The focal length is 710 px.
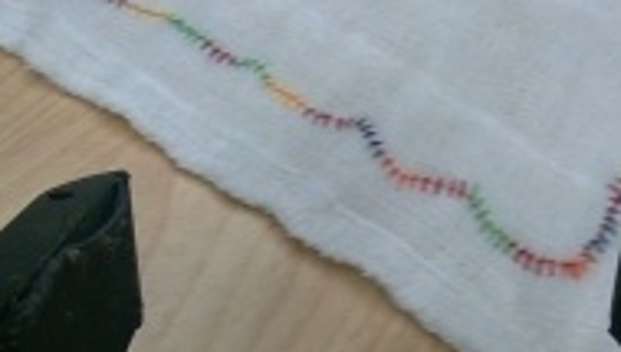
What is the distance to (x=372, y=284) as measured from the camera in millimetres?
154

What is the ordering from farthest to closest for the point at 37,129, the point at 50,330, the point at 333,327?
the point at 37,129
the point at 333,327
the point at 50,330

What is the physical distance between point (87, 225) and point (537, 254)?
0.106 meters

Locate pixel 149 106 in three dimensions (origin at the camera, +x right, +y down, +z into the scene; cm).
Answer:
(-4.0, -1.7, 17.9)

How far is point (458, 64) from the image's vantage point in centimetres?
18.7

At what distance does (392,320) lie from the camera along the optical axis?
149 millimetres

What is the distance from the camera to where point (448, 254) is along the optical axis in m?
0.158

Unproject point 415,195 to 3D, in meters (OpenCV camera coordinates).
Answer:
(0.025, 0.005, 0.166)

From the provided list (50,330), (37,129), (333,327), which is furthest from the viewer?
(37,129)

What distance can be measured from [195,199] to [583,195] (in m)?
0.091

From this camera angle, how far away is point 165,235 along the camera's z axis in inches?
6.30

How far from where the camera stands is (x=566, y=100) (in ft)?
0.592

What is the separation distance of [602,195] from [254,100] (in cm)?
8.7

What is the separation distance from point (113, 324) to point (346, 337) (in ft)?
0.220

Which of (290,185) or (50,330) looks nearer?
(50,330)

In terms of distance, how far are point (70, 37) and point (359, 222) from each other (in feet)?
0.300

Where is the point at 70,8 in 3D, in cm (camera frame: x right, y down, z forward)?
(-6.4, -4.4, 19.6)

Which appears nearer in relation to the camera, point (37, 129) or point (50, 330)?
point (50, 330)

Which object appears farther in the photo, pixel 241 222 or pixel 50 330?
pixel 241 222

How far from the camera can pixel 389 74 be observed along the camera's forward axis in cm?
18.5

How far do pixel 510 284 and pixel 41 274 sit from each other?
4.27 inches

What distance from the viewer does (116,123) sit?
0.578 ft

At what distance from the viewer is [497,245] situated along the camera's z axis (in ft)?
0.522
